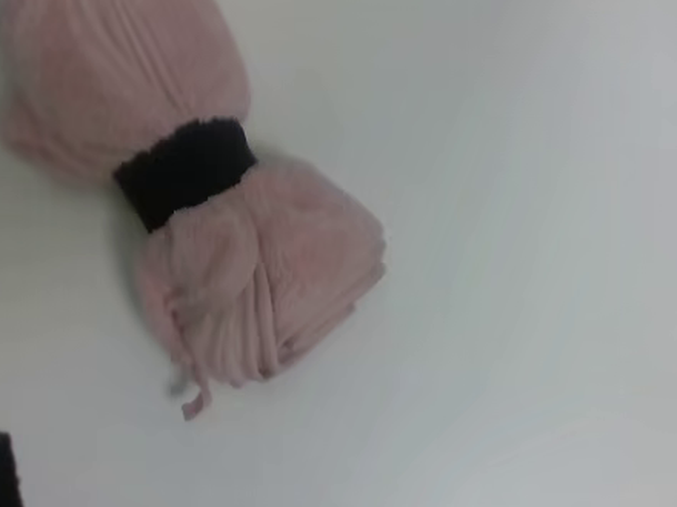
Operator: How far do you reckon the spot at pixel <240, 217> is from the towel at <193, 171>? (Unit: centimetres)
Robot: 2.7 cm
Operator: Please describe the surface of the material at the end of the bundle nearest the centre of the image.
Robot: The material is soft-looking and marked by several folds and creases.
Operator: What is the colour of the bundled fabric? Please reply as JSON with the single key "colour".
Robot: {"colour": "pink"}
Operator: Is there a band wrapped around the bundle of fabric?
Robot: Yes, there is.
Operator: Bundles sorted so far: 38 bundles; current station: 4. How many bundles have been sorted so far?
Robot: A total of 38 bundles have been sorted so far.
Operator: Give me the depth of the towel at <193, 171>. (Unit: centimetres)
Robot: 36.9 cm
